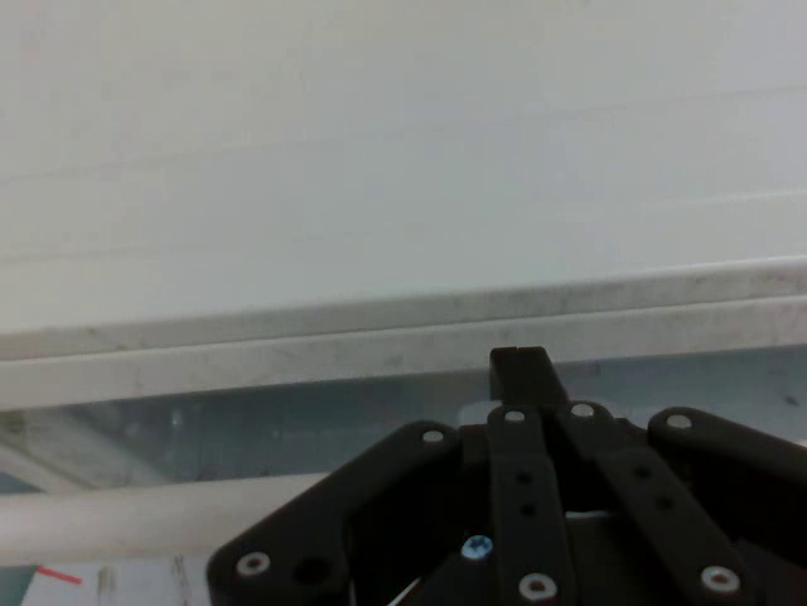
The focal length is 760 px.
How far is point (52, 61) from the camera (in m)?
0.250
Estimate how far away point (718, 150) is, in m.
0.207
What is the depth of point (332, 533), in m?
0.114
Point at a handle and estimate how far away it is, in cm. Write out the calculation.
Position in the image: (127, 523)
Endpoints: (160, 487), (165, 553)
Apparent span = sqrt((165 - 160)^2 + (553 - 487)^2) = 66 px
Actual span: about 1.6 cm
Distance = focal length * actual span / apparent span = 760 * 1.6 / 66 = 18.4 cm
